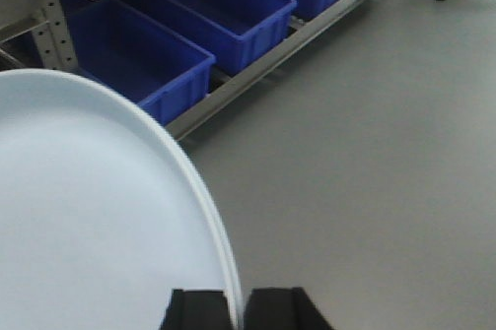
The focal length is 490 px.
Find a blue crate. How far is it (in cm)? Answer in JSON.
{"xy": [127, 52], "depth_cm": 177.2}
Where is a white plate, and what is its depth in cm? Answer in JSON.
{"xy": [68, 215], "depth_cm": 19.1}
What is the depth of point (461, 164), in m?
1.668
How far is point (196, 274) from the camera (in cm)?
17.3
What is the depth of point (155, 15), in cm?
179.6
